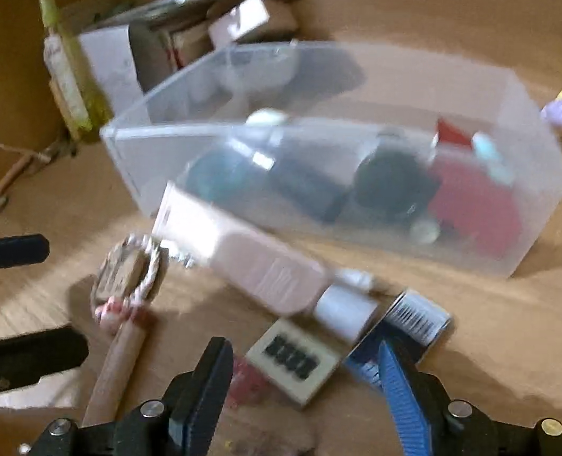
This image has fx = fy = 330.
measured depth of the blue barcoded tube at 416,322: 136 millimeters
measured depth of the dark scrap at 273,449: 112 millimeters
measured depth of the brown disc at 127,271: 182 millimeters
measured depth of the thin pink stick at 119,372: 134 millimeters
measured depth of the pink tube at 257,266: 161 millimeters
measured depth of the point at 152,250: 200 millimeters
